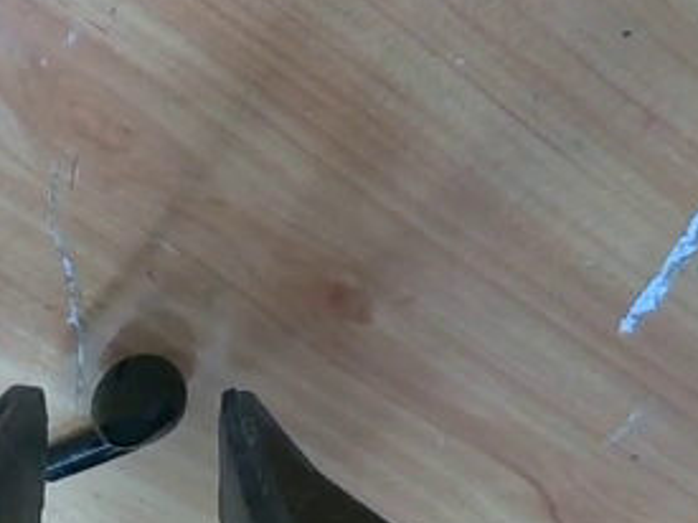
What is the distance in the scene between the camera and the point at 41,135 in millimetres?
136

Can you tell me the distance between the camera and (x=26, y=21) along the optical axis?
0.421ft

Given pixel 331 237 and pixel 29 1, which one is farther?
pixel 331 237

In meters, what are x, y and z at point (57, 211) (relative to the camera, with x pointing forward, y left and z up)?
(0.142, 0.043, 0.007)

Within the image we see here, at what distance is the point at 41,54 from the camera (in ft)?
0.428

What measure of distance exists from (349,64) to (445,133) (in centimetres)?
1.7

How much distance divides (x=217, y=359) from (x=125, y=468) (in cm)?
2.8

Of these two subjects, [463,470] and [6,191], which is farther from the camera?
[463,470]

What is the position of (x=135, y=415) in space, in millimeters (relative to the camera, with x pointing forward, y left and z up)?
(151, 33, -24)

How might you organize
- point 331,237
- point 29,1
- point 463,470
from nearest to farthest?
point 29,1
point 331,237
point 463,470

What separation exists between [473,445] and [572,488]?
1.9 centimetres

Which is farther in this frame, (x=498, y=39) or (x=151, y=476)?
(x=151, y=476)

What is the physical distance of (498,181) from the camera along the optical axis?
0.477 ft

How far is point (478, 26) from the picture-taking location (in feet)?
0.442

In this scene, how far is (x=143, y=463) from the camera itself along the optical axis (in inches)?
6.49

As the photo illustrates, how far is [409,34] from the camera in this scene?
0.440ft

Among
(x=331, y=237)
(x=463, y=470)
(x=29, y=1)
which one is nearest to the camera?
(x=29, y=1)

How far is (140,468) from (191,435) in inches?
0.45

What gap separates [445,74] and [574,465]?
0.072 meters

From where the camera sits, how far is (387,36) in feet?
0.440

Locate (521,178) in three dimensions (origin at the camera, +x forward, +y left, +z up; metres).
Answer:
(0.145, -0.024, 0.012)

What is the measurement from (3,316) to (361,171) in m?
0.060

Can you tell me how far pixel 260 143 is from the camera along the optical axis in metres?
0.140
